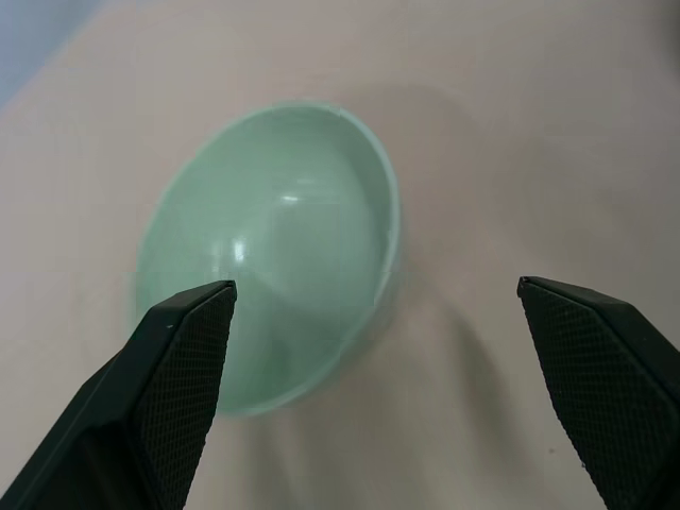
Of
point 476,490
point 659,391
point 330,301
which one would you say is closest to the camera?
point 659,391

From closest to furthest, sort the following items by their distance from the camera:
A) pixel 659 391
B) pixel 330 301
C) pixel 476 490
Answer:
pixel 659 391 < pixel 476 490 < pixel 330 301

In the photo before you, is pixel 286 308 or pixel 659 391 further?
pixel 286 308

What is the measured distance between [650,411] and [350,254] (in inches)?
6.08

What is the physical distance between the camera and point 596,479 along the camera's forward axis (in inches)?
2.91

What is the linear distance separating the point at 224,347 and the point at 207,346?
0.53 inches

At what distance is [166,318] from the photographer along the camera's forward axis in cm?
7.4

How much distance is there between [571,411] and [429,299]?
0.352 feet

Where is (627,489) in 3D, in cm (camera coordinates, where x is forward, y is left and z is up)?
(6.6, -4.5, -3.7)

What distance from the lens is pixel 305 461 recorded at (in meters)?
0.184

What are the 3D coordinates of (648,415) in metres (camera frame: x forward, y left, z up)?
(0.061, -0.046, -0.023)

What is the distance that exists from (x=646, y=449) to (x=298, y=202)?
0.664 feet

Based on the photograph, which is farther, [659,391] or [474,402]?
[474,402]

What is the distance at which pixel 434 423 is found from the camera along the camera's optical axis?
169 mm

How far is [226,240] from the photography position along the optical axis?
9.51 inches

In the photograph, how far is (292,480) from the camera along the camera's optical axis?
0.183 m

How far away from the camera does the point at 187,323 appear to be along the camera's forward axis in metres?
0.074

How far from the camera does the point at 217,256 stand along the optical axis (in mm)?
235

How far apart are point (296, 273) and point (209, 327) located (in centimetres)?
13.7

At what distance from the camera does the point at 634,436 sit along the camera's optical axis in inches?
2.51

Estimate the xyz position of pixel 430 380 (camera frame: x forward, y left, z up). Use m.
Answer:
(0.176, -0.038, -0.052)

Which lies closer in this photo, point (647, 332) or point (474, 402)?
point (647, 332)
